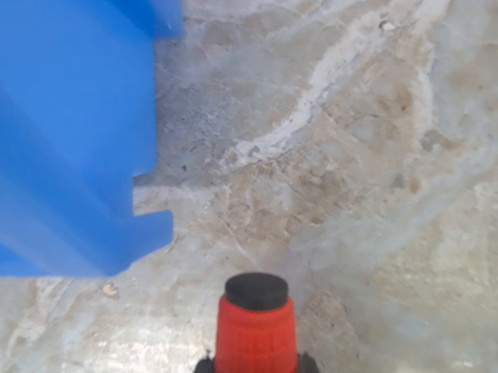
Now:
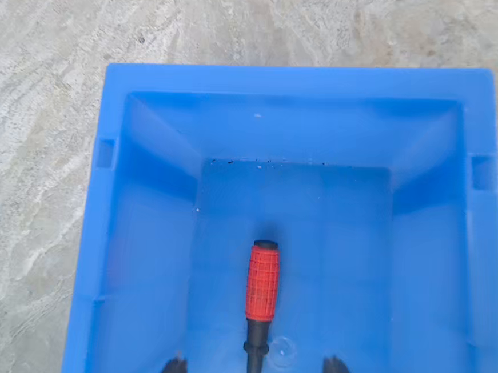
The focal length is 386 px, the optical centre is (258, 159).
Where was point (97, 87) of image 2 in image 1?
out of view
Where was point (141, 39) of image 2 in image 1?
out of view
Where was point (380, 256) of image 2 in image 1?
out of view
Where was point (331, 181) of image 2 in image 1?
out of view
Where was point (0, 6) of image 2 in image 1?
out of view
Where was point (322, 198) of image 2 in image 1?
out of view
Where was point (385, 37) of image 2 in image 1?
out of view
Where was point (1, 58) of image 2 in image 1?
out of view
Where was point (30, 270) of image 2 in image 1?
out of view
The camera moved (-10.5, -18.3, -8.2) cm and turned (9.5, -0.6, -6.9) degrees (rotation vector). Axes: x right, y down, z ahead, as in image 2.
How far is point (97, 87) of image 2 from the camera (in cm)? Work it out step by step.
In image 1: out of view, so can't triangulate
Depth by eye ≈ 28.7 cm
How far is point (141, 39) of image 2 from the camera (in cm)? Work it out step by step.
In image 1: out of view, so can't triangulate
Depth by eye ≈ 29.1 cm
